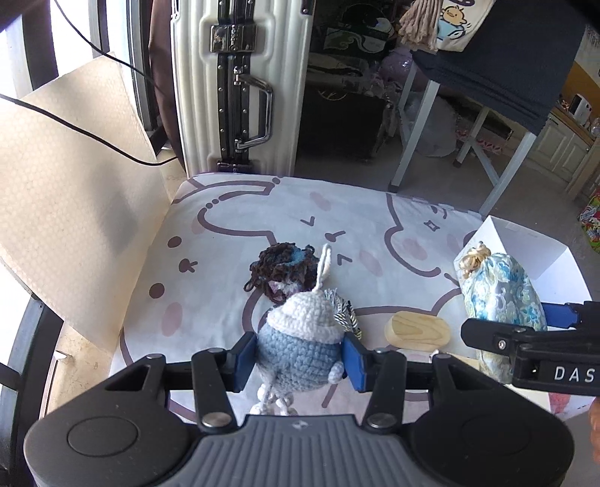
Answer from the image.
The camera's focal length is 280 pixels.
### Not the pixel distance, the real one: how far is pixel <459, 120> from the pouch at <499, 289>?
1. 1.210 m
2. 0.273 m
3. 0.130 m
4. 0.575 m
1

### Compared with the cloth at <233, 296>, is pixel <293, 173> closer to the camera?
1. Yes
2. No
2

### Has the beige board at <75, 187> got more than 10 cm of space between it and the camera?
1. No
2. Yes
2

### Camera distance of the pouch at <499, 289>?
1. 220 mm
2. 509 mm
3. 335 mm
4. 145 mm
4

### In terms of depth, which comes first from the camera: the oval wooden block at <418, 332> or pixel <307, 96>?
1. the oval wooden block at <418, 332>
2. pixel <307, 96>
1

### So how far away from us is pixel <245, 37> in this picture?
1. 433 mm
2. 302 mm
2

